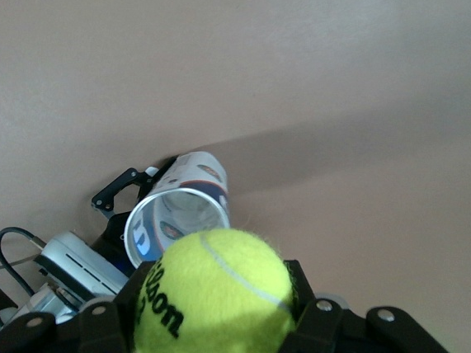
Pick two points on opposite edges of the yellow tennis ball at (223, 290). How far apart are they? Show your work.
Physical size ~ 6.0 cm
Opposite edges: (140, 290), (292, 290)
Size in the image = 292 - 140 = 152 px
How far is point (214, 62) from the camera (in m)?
0.402
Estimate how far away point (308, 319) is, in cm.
10.1
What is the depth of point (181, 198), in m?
0.376
